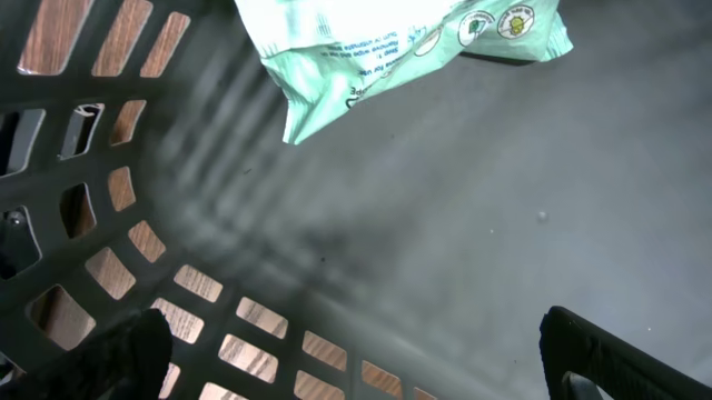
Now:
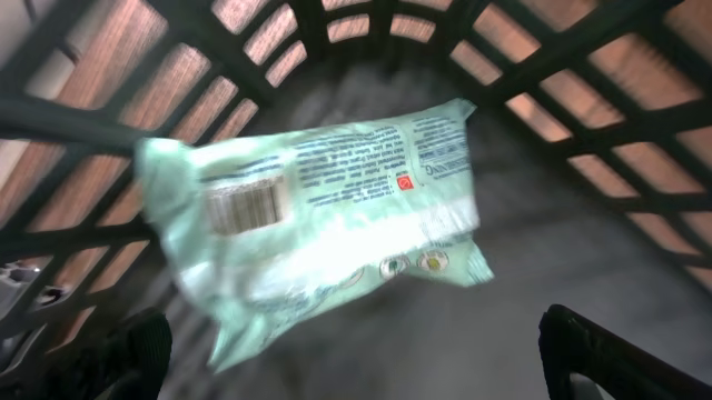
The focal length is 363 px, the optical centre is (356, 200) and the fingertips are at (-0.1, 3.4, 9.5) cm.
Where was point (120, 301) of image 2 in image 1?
[170, 98]
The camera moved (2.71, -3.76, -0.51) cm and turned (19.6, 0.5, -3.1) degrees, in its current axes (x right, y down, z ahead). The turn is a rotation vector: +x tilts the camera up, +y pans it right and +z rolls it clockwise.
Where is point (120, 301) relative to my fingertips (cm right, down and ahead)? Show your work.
Match in image 1: (170, 98)
Lens distortion: small
Without the rotation = (170, 98) rotated by (-19.6, -0.5, 3.1) degrees = (176, 215)
Shift in y = 215 - 301 = -86 px
Pixels from centre = 215 - 200 = 15 px
Depth = (focal length · move down - pixels from centre · move ahead) / shift = (363 · (-3.76) - 15 · (-0.51)) / (-86) = (-1364.88 - (-7.65)) / (-86) = -1357.23 / (-86) = 15.8 cm
Right of the camera ≈ -10.5 cm
Down from the camera ≈ 4.4 cm
Offset = (right, down, depth) - fingertips = (-10.5, 4.4, 15.8) - (-0.1, 3.4, 9.5) = (-10.4, 1.0, 6.3) cm
If I closed now, would that point be between the fingertips? no
